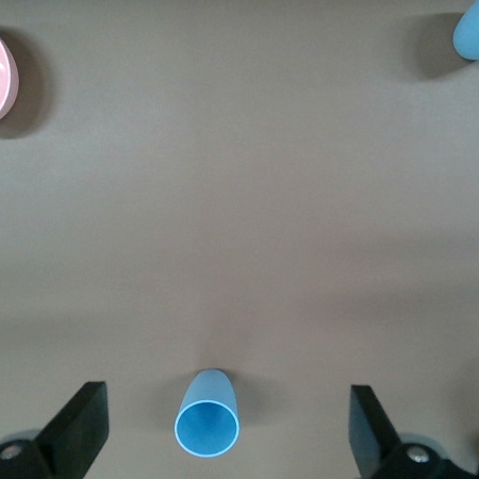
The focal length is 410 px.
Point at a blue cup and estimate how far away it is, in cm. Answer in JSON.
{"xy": [208, 420], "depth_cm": 56.6}
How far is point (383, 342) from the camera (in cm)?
59.7
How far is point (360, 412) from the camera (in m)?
0.129
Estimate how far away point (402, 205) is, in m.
0.559
